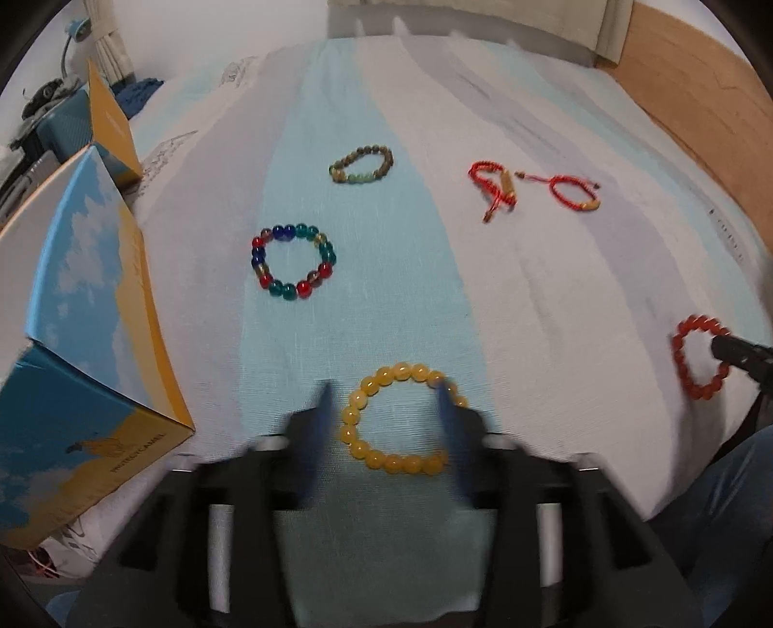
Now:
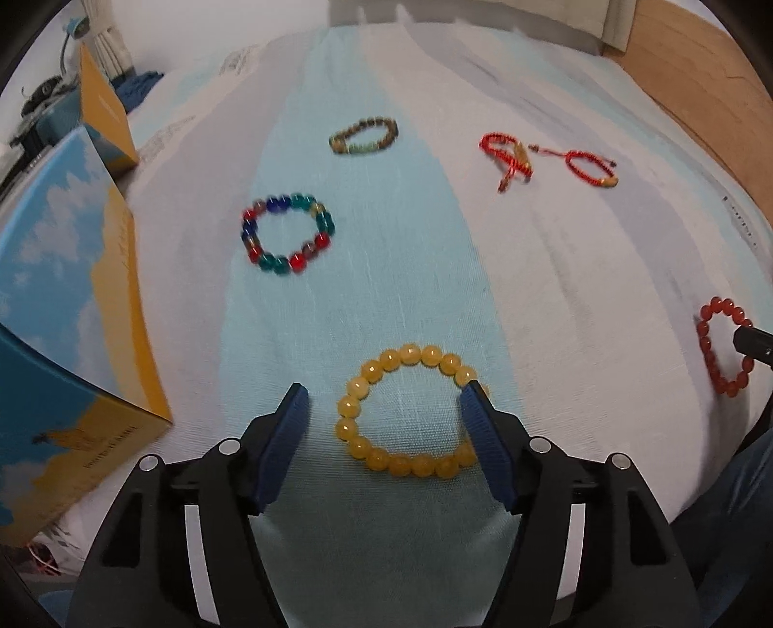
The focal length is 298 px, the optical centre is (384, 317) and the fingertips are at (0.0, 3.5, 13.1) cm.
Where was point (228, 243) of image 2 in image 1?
[239, 268]
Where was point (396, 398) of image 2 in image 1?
[391, 408]
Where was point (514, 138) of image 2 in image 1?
[501, 166]
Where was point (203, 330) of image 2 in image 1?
[220, 349]
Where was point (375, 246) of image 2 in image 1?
[372, 275]
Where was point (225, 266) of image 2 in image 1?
[237, 291]
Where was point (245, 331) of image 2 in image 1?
[258, 350]
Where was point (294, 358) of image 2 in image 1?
[303, 374]
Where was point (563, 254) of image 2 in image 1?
[541, 280]
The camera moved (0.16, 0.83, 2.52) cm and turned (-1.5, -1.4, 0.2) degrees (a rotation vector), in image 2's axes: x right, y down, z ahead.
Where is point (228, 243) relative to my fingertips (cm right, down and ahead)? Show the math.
Same point in image 1: (239, 268)
Lens distortion: too large to triangulate
Depth by eye ≈ 17.0 cm
Right of the camera ≈ -10.2 cm
Down from the camera ≈ -4.8 cm
Offset = (right, down, depth) - fingertips = (-10.2, -4.8, 17.0) - (0.0, 3.5, 13.1) = (-10.2, -8.3, 3.9) cm
Between the fingers? no
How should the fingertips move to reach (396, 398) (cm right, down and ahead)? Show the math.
Same point in image 1: (391, 408)
Lens distortion: small
Without the rotation = (391, 408) rotated by (1.5, 1.4, -0.2) degrees = (399, 400)
Shift in x = 399 - 396 = 3 px, too small to triangulate
Depth by eye ≈ 12.8 cm
Right of the camera = (x - centre x) * depth / focal length = (396 - 384) * 12.8 / 298 = 0.5 cm
Down from the camera = (y - centre y) * depth / focal length = (398 - 317) * 12.8 / 298 = 3.5 cm
Offset = (right, down, depth) - fingertips = (0.5, 3.5, 12.8) - (0.0, 3.5, 13.1) = (0.5, 0.0, -0.3) cm
Between the fingers? yes
